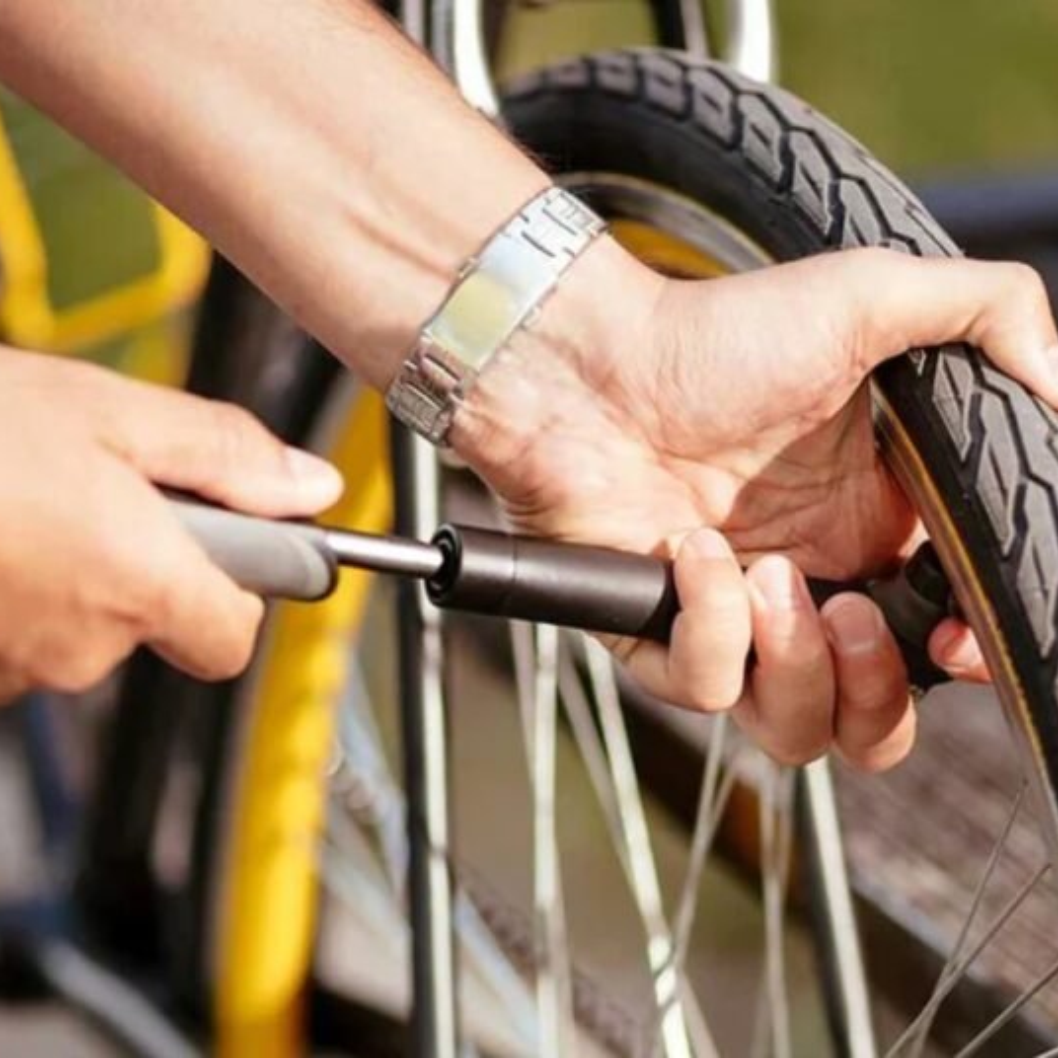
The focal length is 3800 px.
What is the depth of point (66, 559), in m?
0.768
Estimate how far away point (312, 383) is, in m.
1.057
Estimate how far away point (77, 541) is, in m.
0.766
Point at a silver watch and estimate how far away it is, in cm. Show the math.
Position in the image: (488, 308)
Endpoints: (401, 421), (575, 196)
Span in the image = sqrt((575 - 401)^2 + (421 - 196)^2) = 284 px
Actual span: about 6.2 cm
Distance from the camera = focal length * actual span / span in the image = 3800 * 6.2 / 284 = 83.0 cm
